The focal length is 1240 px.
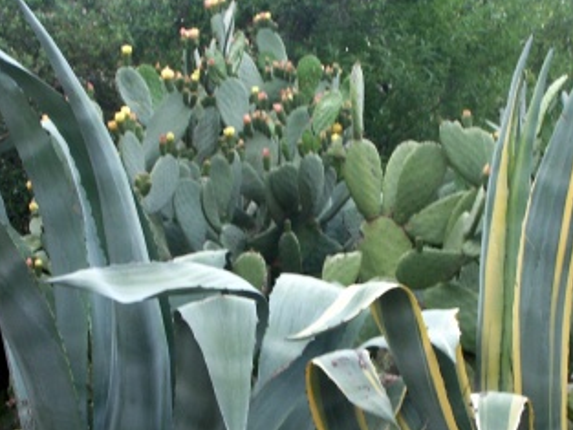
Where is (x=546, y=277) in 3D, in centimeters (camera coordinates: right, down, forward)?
(67, 16, 317)

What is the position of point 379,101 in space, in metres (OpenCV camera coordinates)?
(0.98, -1.19, 13.12)

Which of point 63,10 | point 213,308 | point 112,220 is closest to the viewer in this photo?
point 213,308

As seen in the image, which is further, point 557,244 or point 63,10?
point 63,10

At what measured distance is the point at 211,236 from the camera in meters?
5.12

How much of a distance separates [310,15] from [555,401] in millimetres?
10548

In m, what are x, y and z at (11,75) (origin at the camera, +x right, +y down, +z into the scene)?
(-0.66, -0.34, 3.06)

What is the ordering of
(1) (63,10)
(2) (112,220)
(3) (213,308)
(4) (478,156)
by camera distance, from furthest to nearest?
(1) (63,10) > (4) (478,156) > (2) (112,220) > (3) (213,308)

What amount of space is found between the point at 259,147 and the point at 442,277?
1.16 metres

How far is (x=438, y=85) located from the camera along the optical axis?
1348 centimetres

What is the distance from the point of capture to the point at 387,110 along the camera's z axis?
42.6ft

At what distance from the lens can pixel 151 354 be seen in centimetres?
311

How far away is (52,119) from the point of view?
332 cm

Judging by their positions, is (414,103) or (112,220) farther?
(414,103)

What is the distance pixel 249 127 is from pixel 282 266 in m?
0.69

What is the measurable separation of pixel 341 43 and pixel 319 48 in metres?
0.30

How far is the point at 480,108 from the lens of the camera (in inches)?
548

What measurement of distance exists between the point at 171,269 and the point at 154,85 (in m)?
3.63

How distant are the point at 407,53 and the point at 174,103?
8.05 metres

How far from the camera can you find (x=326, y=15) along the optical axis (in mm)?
13462

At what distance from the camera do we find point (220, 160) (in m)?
5.05

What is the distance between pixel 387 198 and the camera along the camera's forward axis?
16.2ft

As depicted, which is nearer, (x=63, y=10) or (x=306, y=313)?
(x=306, y=313)
